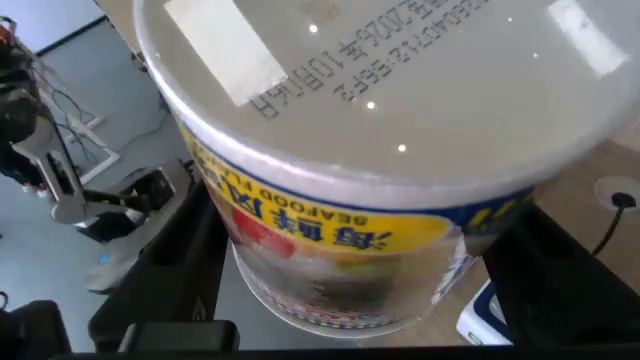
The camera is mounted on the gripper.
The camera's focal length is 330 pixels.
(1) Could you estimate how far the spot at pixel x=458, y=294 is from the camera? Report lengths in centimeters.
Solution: 41.4 centimeters
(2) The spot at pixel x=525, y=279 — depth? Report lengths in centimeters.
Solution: 8.2 centimeters
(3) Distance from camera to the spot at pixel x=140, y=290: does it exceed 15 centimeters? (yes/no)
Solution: no
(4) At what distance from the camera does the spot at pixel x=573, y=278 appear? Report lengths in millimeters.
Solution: 72 millimeters
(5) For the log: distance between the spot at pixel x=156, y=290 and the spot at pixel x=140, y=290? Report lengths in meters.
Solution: 0.004 meters
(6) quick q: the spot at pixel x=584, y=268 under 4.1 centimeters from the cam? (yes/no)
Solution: no
